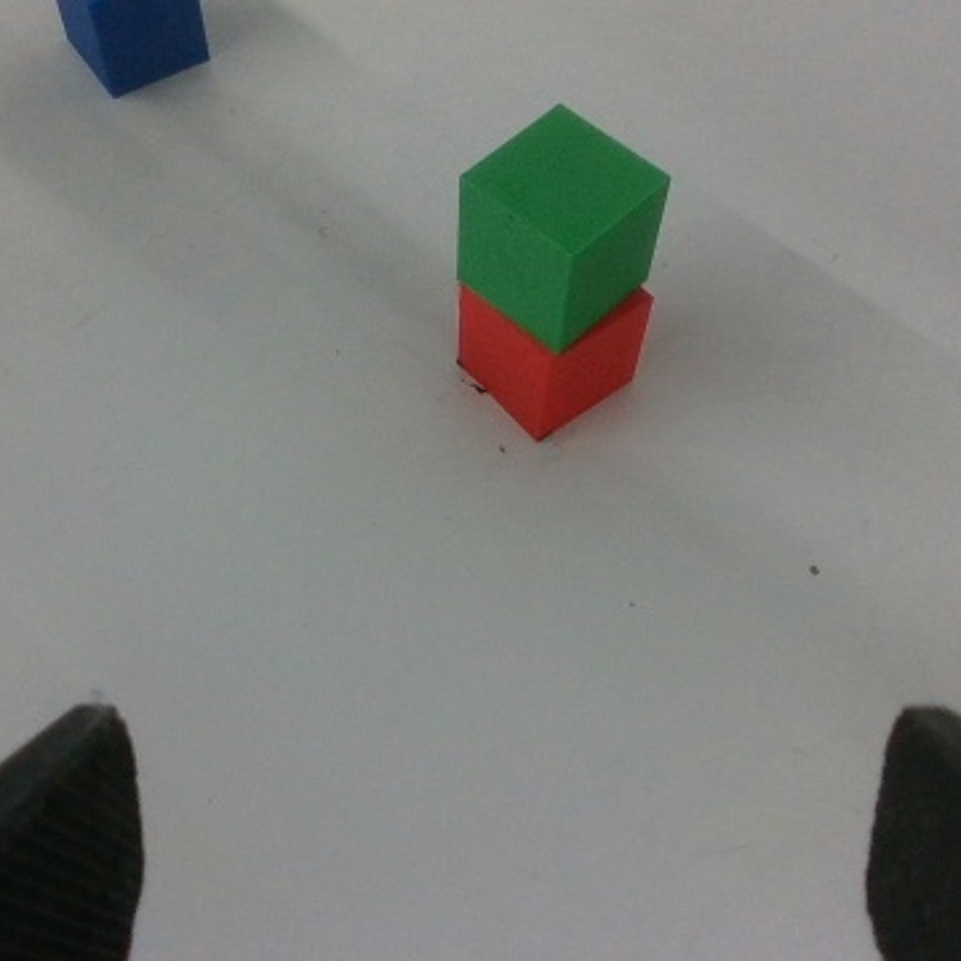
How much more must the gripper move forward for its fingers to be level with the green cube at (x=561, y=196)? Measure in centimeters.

Still 28.9 cm.

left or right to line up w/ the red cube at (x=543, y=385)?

For the red cube at (x=543, y=385), it's right.

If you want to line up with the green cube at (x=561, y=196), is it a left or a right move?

Right, judging by the image.

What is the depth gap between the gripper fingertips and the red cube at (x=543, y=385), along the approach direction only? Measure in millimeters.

319 mm along the approach axis.

